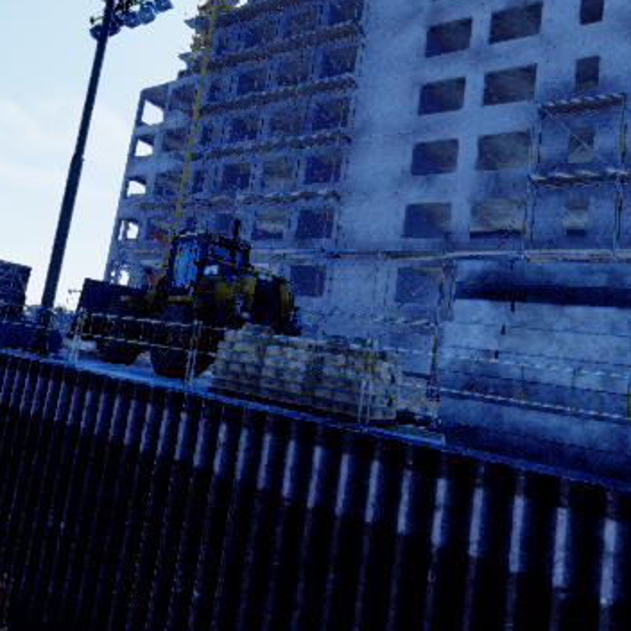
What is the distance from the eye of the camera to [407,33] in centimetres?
3763

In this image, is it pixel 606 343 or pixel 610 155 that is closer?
pixel 606 343

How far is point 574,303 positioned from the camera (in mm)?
8916

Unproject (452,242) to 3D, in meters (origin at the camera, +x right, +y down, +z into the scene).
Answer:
(7.83, -4.34, 33.91)

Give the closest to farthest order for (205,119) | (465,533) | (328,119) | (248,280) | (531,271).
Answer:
(465,533) → (531,271) → (248,280) → (328,119) → (205,119)

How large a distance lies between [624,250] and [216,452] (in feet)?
79.4

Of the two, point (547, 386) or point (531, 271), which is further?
point (531, 271)

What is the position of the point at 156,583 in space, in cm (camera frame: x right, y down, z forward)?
(-293, 484, 1059)

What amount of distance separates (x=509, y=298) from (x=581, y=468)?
2707 millimetres

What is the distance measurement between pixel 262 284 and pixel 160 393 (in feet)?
14.1

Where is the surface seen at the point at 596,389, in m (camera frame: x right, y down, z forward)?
(3.68, 0.95, 8.04)

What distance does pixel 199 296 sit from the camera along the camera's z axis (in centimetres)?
1555

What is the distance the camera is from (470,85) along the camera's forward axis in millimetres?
34745

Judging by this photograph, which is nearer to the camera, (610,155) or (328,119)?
(610,155)

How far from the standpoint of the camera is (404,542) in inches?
329

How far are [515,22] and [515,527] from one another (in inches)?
1462

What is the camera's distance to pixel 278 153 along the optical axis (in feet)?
137

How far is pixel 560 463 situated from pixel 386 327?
2723 cm

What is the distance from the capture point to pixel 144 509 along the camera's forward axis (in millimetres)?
11234

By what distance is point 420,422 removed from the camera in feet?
38.2

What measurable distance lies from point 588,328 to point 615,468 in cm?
181

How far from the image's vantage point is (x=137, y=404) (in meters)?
11.7

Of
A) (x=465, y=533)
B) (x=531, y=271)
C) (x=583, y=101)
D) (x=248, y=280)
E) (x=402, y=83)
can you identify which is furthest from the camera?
(x=402, y=83)
